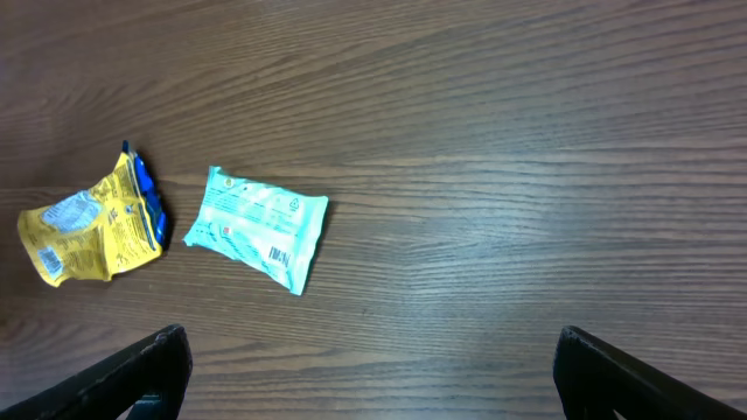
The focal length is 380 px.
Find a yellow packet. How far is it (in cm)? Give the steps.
Pixel: (91, 237)
Endpoints: (36, 270), (156, 190)
Apparent size = √((156 - 36)² + (270 - 190)²) = 144 px
True size ≈ 13.9 cm
Distance = focal length × true size / apparent size = 380 × 13.9 / 144 = 36.7 cm
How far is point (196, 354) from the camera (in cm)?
36.3
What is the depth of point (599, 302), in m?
0.269
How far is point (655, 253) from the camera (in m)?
0.263
